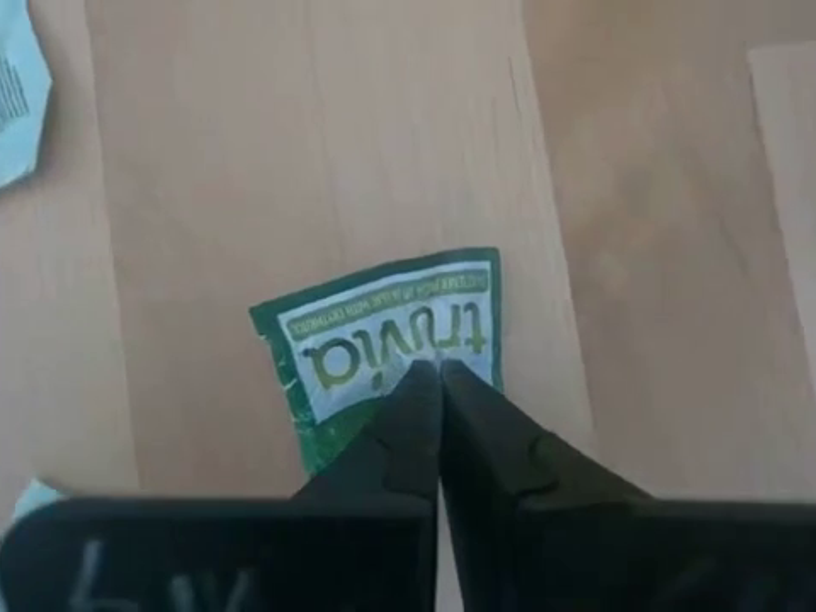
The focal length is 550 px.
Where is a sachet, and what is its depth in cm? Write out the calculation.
Position in the image: (424, 347)
Edge pixels: (286, 388), (501, 311)
Size in pixels = sqrt((501 - 286)**2 + (388 - 311)**2) = 228 px
Actual size ~ 4.5 cm
Distance = focal length * actual size / size in pixels = 550 * 4.5 / 228 = 10.9 cm
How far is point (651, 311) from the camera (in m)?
0.113
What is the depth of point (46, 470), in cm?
10.8
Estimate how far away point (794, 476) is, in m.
0.111
